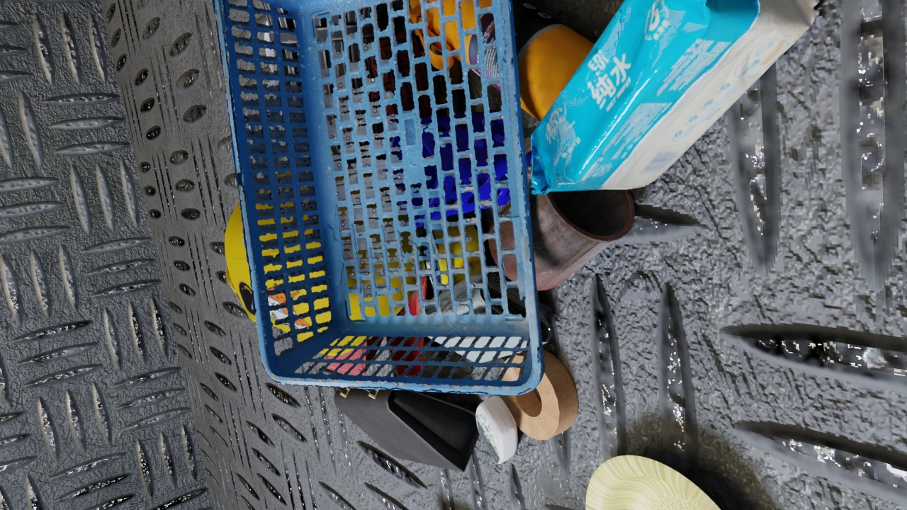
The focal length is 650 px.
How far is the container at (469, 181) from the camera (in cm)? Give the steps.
Edges: (471, 112), (470, 218)
Actual size parallel to the image plane ≈ 10.7 cm
Size in pixels = √((471 - 470)² + (218 - 112)²) = 106 px
Depth = focal length × actual size / size in pixels = 650 × 10.7 / 106 = 65.6 cm
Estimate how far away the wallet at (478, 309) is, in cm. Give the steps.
Edges: (433, 339), (550, 327)
Actual size parallel to the image plane ≈ 12.6 cm
Size in pixels = √((550 - 433)² + (339 - 327)²) = 118 px
Depth = focal length × actual size / size in pixels = 650 × 12.6 / 118 = 69.4 cm
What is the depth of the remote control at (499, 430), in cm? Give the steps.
Edges: (480, 402), (513, 455)
Actual size parallel to the image plane ≈ 7.2 cm
Size in pixels = √((513 - 480)² + (455 - 402)²) = 62 px
Depth = focal length × actual size / size in pixels = 650 × 7.2 / 62 = 75.5 cm
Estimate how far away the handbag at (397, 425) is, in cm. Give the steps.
Edges: (335, 405), (478, 435)
Actual size parallel to the image plane ≈ 18.9 cm
Size in pixels = √((478 - 335)² + (435 - 405)²) = 146 px
Depth = focal length × actual size / size in pixels = 650 × 18.9 / 146 = 84.1 cm
